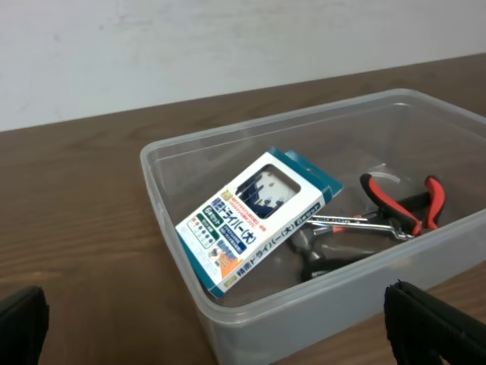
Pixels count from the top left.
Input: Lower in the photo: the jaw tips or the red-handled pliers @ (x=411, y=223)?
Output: the jaw tips
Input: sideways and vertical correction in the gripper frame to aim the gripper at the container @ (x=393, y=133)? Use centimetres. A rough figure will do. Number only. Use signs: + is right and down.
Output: (20, 5)
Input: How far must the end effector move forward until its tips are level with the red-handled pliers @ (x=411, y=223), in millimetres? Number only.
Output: 189
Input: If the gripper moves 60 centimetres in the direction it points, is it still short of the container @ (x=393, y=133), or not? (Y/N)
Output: N
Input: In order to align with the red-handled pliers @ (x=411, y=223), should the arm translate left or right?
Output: right
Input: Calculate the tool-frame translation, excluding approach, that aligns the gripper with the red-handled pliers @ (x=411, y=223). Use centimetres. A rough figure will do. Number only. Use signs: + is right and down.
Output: (17, 10)
